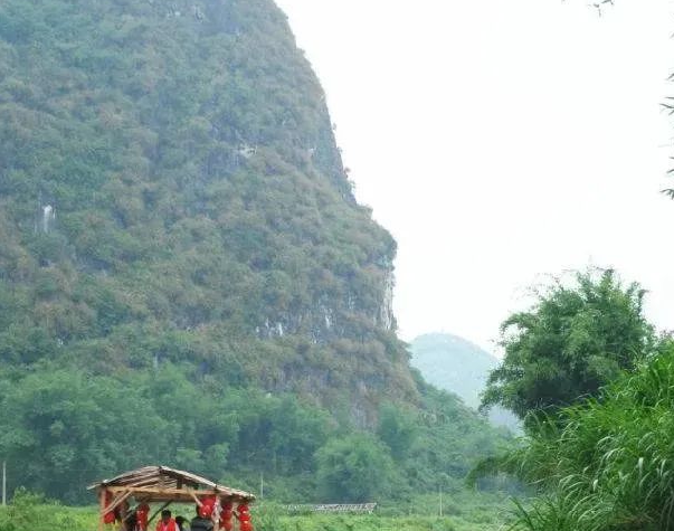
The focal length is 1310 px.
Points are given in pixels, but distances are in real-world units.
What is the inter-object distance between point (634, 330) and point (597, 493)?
2466 centimetres

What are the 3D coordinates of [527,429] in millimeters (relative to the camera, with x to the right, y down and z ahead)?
(3879, 3359, 26871)

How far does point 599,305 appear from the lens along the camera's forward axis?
38245mm

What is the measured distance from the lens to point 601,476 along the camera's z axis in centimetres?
1440

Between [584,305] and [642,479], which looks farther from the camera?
[584,305]

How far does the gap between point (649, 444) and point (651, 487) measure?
1.68ft

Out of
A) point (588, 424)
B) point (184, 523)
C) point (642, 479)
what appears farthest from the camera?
point (184, 523)

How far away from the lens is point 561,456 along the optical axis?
15.6 meters

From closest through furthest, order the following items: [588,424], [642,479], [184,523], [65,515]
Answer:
[642,479] < [588,424] < [184,523] < [65,515]

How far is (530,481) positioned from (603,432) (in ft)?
10.0

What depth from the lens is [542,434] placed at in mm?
17639

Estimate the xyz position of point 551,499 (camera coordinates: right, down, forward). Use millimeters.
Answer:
(2577, 2809, 15798)

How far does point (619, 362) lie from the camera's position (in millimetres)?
37256

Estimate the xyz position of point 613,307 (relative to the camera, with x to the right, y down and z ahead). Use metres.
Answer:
(7.92, 1.22, 37.94)

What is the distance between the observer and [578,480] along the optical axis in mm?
15054

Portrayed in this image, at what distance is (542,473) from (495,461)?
16099 mm

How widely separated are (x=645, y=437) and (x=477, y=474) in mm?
24646

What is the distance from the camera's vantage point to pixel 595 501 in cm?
1367

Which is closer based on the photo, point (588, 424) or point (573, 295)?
point (588, 424)

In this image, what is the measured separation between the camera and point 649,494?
12519 millimetres

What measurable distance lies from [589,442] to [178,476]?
515 inches

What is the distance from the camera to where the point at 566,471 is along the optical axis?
1565 centimetres

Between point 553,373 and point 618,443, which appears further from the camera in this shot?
point 553,373
